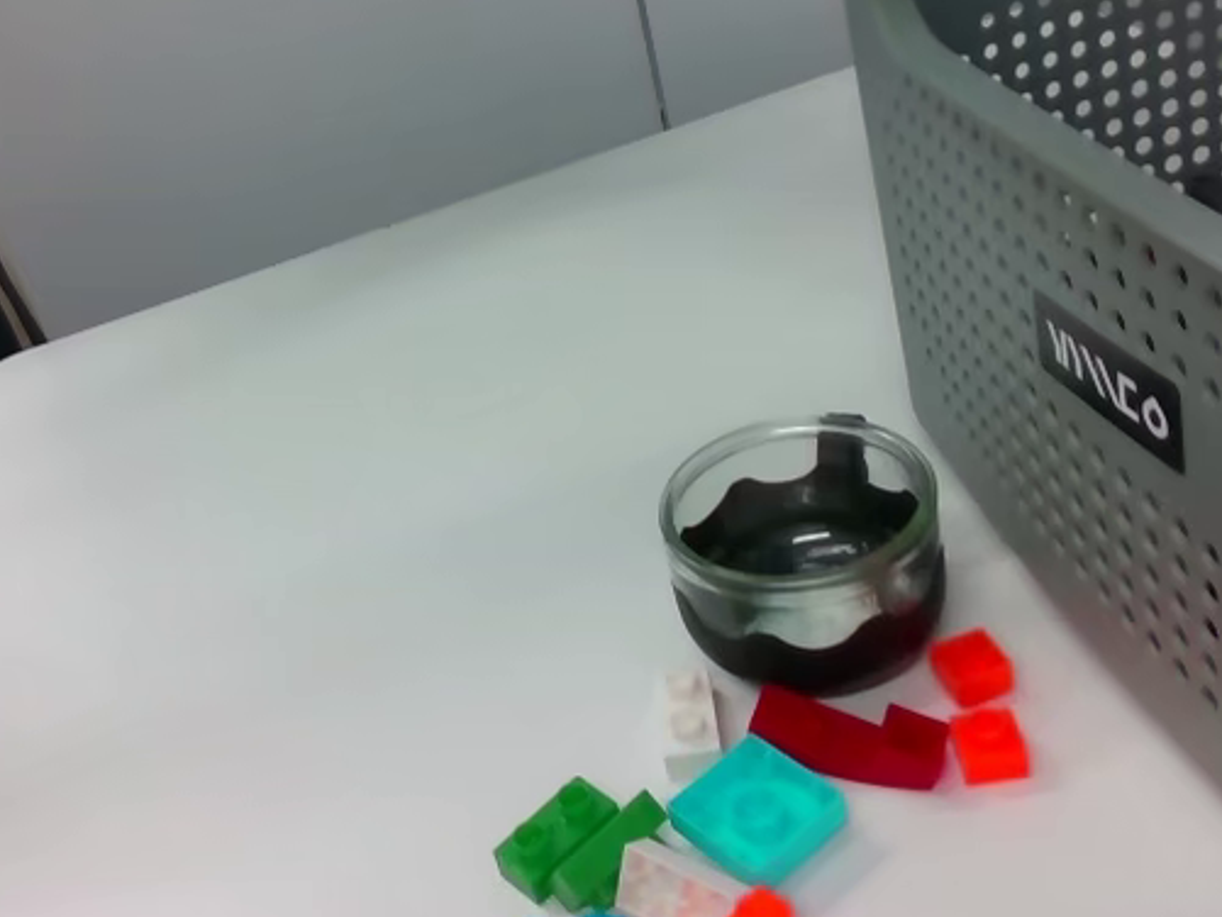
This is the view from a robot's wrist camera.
Teleop here, how wide is the teal block located at 759,815 so I can set the jaws? Tell me briefly.
roughly 33mm
Which of the teal block located at 759,815 and the bin located at 1079,174 is at the greater distance from the camera? Tell me briefly.
the teal block
Taking depth into account, what's the distance between the teal block located at 759,815 and the bin located at 1079,174? Tell me briefly.
The distance is about 175mm.
